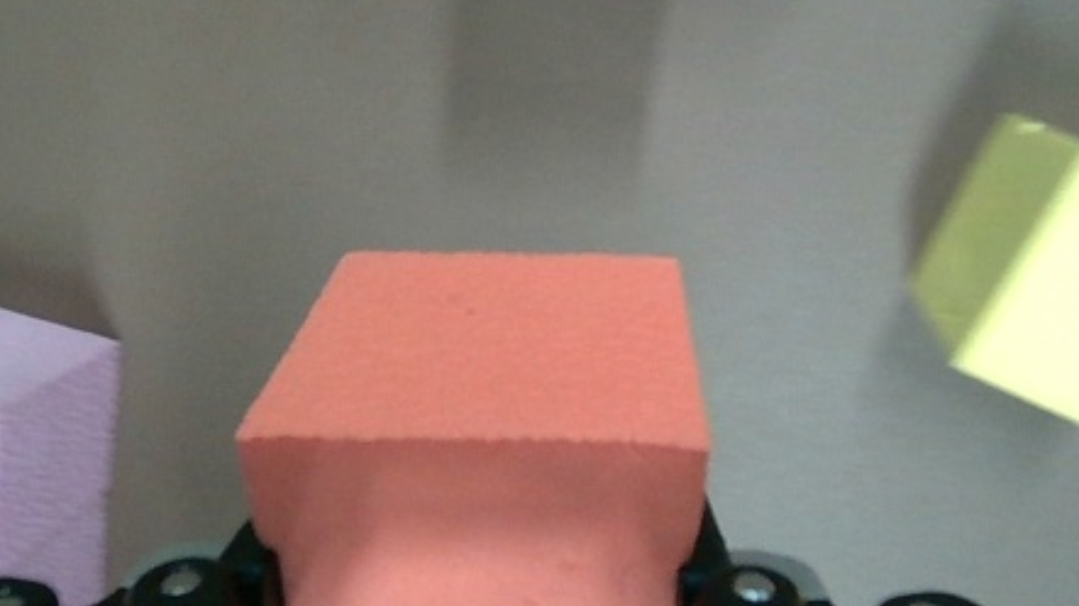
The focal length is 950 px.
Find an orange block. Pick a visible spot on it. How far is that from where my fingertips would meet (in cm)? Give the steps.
Where the fingertips would meet: pixel (495, 532), depth: about 16.4 cm
Orange block: pixel (474, 443), depth: about 11.5 cm
Forward = object depth - fingertip depth = 11.5 - 16.4 = -4.9 cm
Right of the fingertips: about 0.1 cm
Down from the fingertips: about -3.0 cm
Straight-line distance = sqrt(forward^2 + right^2 + down^2) = sqrt((-4.9)^2 + 0.1^2 + (-3.0)^2) = 5.7 cm
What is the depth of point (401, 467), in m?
0.116
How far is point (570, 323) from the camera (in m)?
0.142
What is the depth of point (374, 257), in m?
0.164
